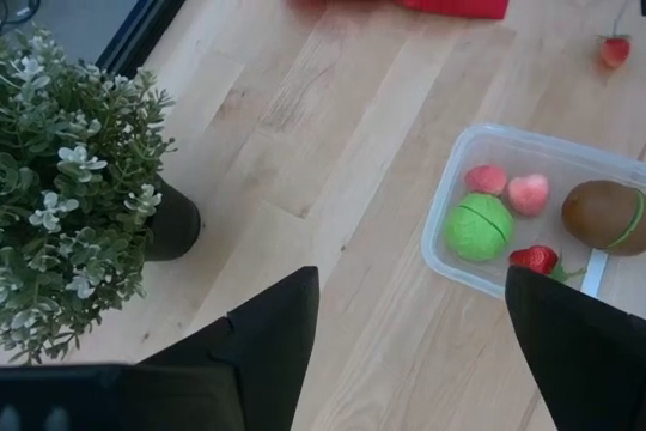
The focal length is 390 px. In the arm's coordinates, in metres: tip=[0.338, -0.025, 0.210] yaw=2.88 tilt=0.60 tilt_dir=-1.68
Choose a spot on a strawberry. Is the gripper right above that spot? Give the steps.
Strawberry: pixel (535, 259)
Going straight down, the gripper lands at: (421, 307)
Gap right in the image ≈ 0.086 m
Gap up in the image ≈ 0.033 m
Image right, in the arm's axes = (cos(yaw), sin(yaw)) = (cos(2.88), sin(2.88)) = (-0.966, 0.259)
Image up, in the arm's axes = (-sin(yaw), cos(yaw)) = (-0.259, -0.966)
Move = gap right * image right + gap up * image up = 0.086 * (-0.966, 0.259) + 0.033 * (-0.259, -0.966) = (-0.092, -0.010) m
New position = tip + move = (0.338, -0.025) + (-0.092, -0.010) = (0.246, -0.035) m
Length of the move = sqrt((-0.092)^2 + (-0.010)^2) = 0.093 m
Lined up (within 0.02 m)? 0.093 >= 0.02, so no
